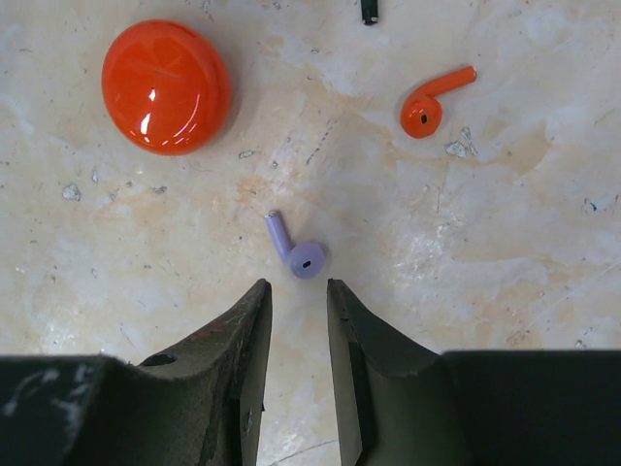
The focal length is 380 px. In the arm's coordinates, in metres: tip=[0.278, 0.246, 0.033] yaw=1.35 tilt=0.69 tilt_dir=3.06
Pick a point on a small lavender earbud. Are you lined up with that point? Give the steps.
Small lavender earbud: at (305, 259)
Where the gripper would land if lowered vertically: (305, 275)
Offset right in the image ≈ -0.001 m
Offset up in the image ≈ 0.007 m
Image right, in the arm's axes = (cos(yaw), sin(yaw)) = (cos(1.35), sin(1.35)) = (0.219, 0.976)
Image up, in the arm's axes = (-sin(yaw), cos(yaw)) = (-0.976, 0.219)
Move = offset right × image right + offset up × image up = -0.001 × (0.219, 0.976) + 0.007 × (-0.976, 0.219) = (-0.007, 0.001) m
Target = tip + move = (0.278, 0.246) + (-0.007, 0.001) = (0.271, 0.247) m
Length of the move = √((-0.007)² + 0.001²) = 0.007 m
Lined up (within 0.02 m)? 0.007 < 0.02, so yes
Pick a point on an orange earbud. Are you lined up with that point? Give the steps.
Orange earbud: at (421, 112)
Where the gripper would land if lowered vertically: (305, 275)
Offset right in the image ≈ 0.042 m
Offset up in the image ≈ 0.067 m
Image right, in the arm's axes = (cos(yaw), sin(yaw)) = (cos(1.35), sin(1.35)) = (0.219, 0.976)
Image up, in the arm's axes = (-sin(yaw), cos(yaw)) = (-0.976, 0.219)
Move = offset right × image right + offset up × image up = 0.042 × (0.219, 0.976) + 0.067 × (-0.976, 0.219) = (-0.056, 0.056) m
Target = tip + move = (0.278, 0.246) + (-0.056, 0.056) = (0.222, 0.302) m
Length of the move = √((-0.056)² + 0.056²) = 0.079 m
Lined up (within 0.02 m)? 0.079 ≥ 0.02, so no
